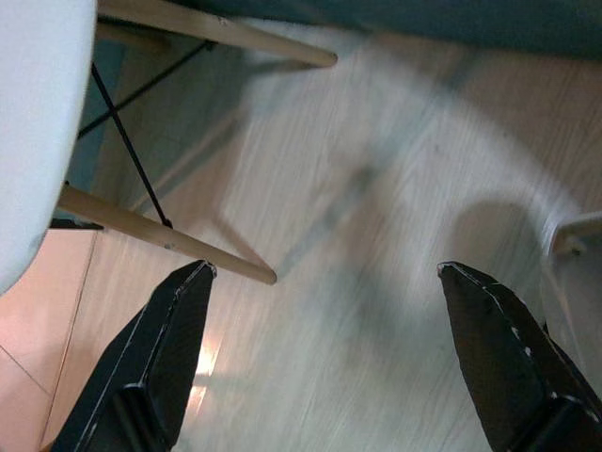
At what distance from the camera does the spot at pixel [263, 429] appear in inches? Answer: 23.0 inches
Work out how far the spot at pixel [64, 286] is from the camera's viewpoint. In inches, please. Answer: 32.5 inches
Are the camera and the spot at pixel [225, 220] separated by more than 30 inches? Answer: no
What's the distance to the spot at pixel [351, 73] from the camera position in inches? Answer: 21.8 inches
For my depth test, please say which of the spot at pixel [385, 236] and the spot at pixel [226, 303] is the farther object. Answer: the spot at pixel [226, 303]
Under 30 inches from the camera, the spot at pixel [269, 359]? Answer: yes
